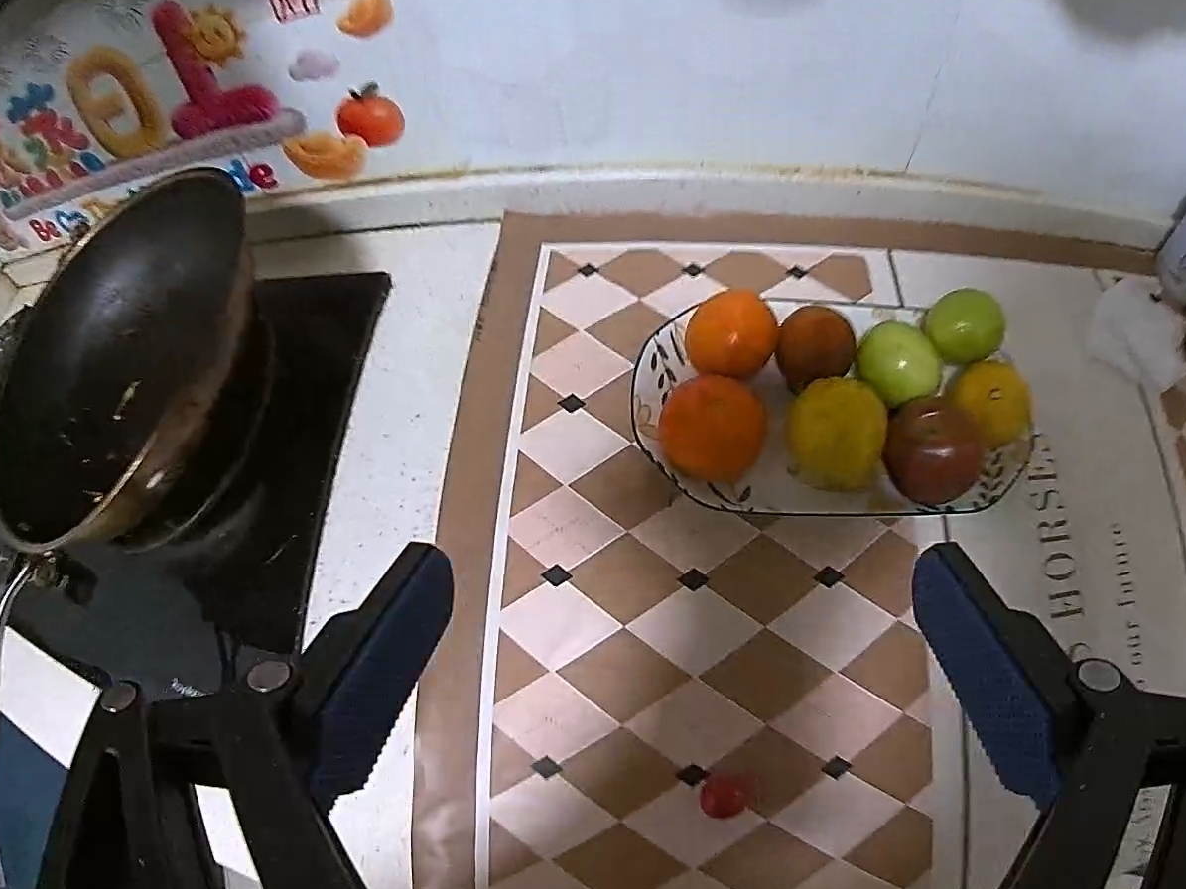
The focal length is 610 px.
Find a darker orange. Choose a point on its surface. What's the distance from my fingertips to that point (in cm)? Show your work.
Where the fingertips would meet: at (677, 532), depth: about 13.1 cm
Darker orange: at (714, 430), depth: about 34.2 cm
Ahead = object depth - fingertip depth = 34.2 - 13.1 = 21.1 cm
Right of the fingertips: about 2.0 cm
Down from the fingertips: about -0.3 cm
Distance = sqrt(ahead^2 + right^2 + down^2) = sqrt(21.1^2 + 2.0^2 + (-0.3)^2) = 21.2 cm
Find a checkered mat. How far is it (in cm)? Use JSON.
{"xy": [636, 655], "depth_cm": 32.8}
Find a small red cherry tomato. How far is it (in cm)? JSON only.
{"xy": [723, 796], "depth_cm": 26.9}
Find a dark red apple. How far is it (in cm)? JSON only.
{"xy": [934, 448], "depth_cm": 32.7}
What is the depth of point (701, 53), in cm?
38.5
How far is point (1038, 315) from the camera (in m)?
0.457
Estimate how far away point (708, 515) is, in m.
0.373
